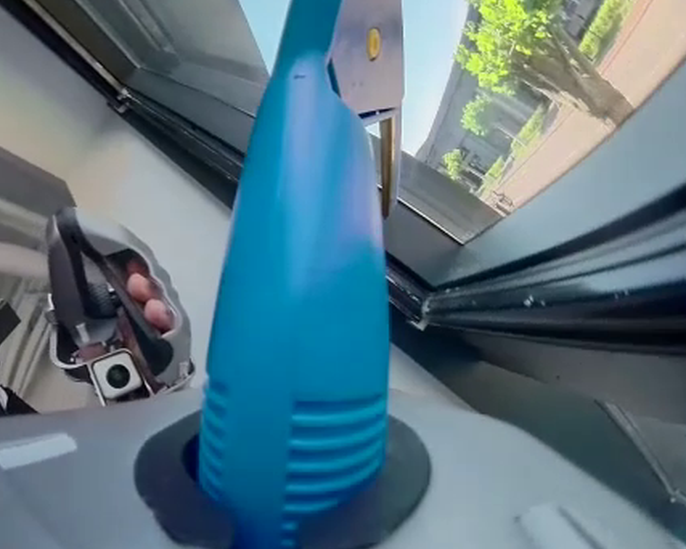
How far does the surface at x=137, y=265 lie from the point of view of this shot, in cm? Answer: 12.9 cm
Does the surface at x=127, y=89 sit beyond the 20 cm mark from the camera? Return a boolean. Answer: True
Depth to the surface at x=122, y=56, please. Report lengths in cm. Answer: 27.7 cm
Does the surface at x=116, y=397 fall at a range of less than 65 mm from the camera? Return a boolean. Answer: False
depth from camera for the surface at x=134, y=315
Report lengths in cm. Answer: 12.0 cm
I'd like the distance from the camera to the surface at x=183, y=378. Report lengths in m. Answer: 0.161 m
